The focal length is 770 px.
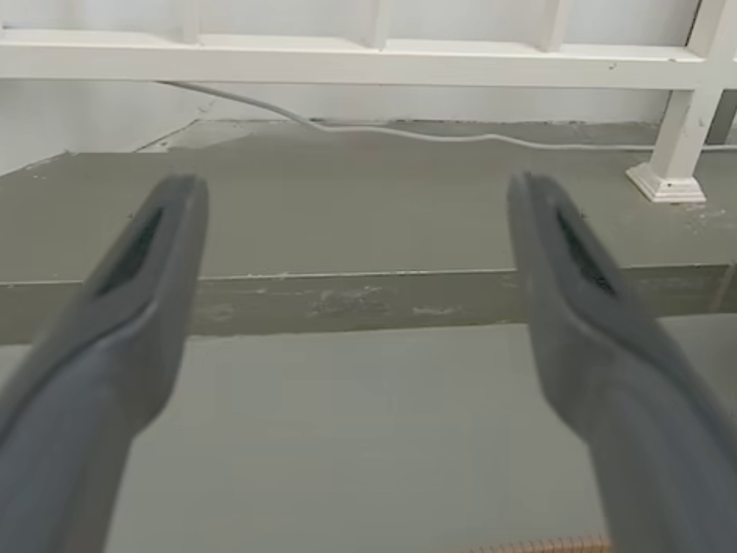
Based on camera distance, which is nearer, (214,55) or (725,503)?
(725,503)

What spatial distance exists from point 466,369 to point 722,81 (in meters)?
0.444

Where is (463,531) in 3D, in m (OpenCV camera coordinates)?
(0.075, 0.201, 0.645)

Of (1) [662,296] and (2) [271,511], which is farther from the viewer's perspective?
(1) [662,296]

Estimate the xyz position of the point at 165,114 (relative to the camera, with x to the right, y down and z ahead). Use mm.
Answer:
(-262, -209, 955)

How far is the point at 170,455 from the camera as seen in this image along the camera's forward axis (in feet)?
2.189

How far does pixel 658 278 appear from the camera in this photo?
2.750ft

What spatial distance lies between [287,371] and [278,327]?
0.165 feet

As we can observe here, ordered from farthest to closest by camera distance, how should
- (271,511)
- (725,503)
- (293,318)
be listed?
1. (293,318)
2. (271,511)
3. (725,503)

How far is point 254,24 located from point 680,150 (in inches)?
22.00

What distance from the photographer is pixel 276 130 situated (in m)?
0.981

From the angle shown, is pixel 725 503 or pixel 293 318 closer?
pixel 725 503

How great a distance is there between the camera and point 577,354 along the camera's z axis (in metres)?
0.086

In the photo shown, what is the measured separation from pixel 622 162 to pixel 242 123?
1.659 ft

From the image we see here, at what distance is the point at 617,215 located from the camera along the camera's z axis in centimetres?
89.7

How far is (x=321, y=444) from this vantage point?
2.279 ft

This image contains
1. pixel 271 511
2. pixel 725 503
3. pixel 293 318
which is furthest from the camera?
pixel 293 318

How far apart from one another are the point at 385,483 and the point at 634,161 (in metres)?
0.577

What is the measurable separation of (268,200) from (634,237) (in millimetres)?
413

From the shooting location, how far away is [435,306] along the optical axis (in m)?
0.805

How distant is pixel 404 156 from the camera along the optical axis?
37.87 inches

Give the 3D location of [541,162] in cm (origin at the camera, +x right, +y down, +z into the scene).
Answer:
(22.1, -14.7, 97.6)

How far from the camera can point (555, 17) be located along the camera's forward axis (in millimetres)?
777
